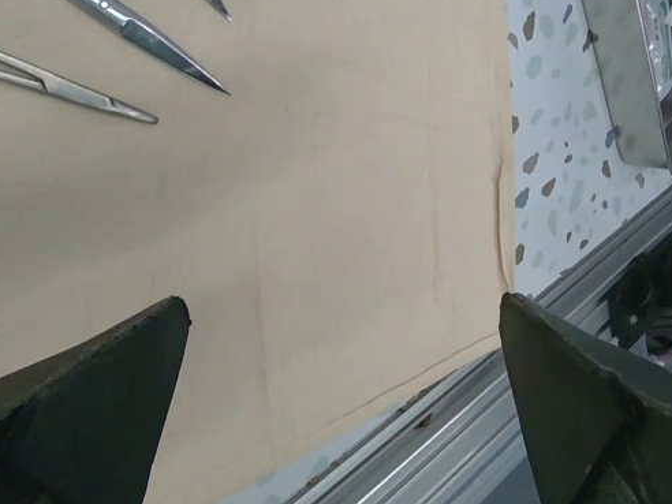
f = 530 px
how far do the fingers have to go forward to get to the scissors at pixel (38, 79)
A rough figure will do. about 9 centimeters
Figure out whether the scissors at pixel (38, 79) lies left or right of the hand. left
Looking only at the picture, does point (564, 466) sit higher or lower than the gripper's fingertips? lower
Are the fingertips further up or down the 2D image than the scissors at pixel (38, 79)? down
